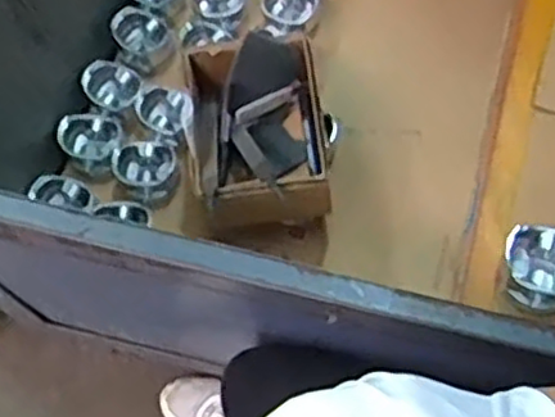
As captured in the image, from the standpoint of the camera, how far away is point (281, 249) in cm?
102.8

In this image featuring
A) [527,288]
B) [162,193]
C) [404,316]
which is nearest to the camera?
[404,316]

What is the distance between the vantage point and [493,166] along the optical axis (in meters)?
0.765

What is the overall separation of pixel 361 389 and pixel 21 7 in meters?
0.712

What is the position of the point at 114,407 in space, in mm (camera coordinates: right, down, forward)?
(-233, 287, 1168)

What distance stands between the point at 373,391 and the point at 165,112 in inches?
29.68

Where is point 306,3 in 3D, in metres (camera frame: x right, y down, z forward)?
(0.041, -0.278, 1.119)

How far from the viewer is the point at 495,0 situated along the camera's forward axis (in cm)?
117.8

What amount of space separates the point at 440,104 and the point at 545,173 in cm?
39.8

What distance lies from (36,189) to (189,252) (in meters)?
0.472

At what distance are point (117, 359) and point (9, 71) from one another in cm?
44.6

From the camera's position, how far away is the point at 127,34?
43.01 inches

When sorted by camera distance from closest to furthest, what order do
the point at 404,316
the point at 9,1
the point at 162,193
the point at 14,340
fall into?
the point at 404,316
the point at 9,1
the point at 162,193
the point at 14,340

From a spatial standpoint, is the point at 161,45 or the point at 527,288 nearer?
the point at 527,288

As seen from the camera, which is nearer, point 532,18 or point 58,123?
point 532,18

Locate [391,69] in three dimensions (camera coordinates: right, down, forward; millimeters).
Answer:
(160, -193, 1130)

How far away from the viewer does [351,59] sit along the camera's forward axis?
1.105 meters

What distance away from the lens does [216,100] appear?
0.964 metres

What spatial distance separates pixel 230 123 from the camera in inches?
37.23

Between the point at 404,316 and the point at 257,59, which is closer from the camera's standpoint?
the point at 404,316

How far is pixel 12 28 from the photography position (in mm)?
912

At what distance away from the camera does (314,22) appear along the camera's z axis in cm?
111.8

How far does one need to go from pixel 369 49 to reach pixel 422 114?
0.125 metres
